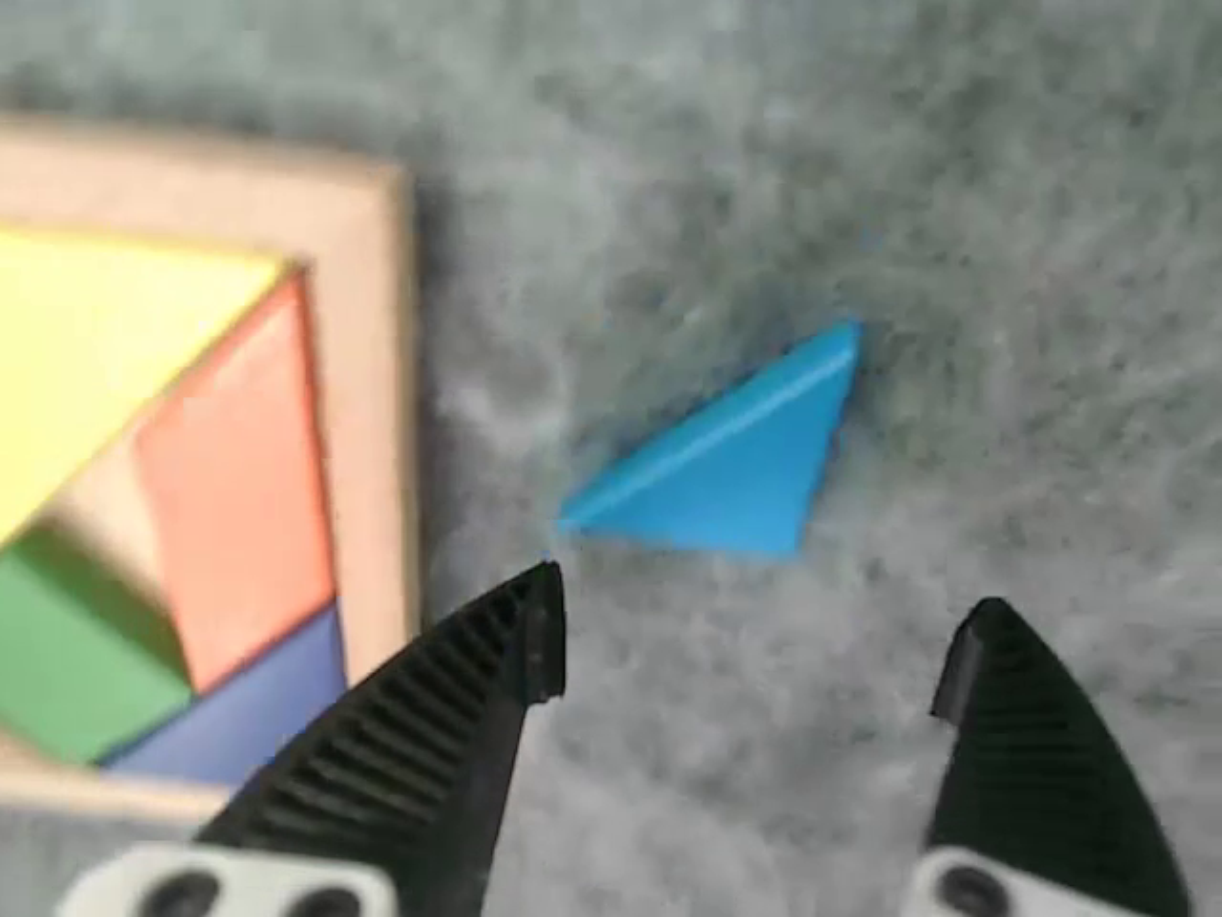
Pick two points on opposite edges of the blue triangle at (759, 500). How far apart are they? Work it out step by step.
Actual size ≈ 2.5 cm
Edge pixels: (699, 411), (793, 550)
Size in pixels = √((793 − 699)² + (550 − 411)²) = 168 px
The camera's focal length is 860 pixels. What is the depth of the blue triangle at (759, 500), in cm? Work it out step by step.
Depth = focal length × actual size ÷ size in pixels = 860 × 2.5 ÷ 168 = 12.8 cm
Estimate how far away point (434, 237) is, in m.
0.110
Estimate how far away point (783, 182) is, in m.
0.104
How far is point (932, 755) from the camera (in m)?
0.156
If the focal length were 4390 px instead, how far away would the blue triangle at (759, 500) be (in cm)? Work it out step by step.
Depth = focal length × actual size ÷ size in pixels = 4390 × 2.5 ÷ 168 = 65.3 cm
